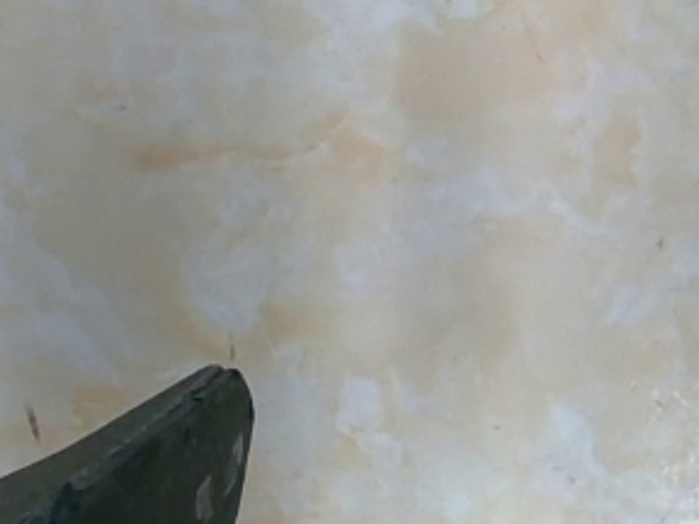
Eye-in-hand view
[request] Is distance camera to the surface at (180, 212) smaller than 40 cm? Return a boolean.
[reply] True
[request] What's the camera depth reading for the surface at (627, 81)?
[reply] Seen from the camera, the surface at (627, 81) lies at a depth of 33.4 cm.
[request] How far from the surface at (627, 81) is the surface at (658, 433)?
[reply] The Euclidean distance from the surface at (658, 433) to the surface at (627, 81) measures 11.5 cm.
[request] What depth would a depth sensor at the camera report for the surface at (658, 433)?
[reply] Measured from the camera, the surface at (658, 433) is 32.4 cm away.
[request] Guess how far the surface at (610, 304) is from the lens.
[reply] The camera is separated from the surface at (610, 304) by 32.6 cm.
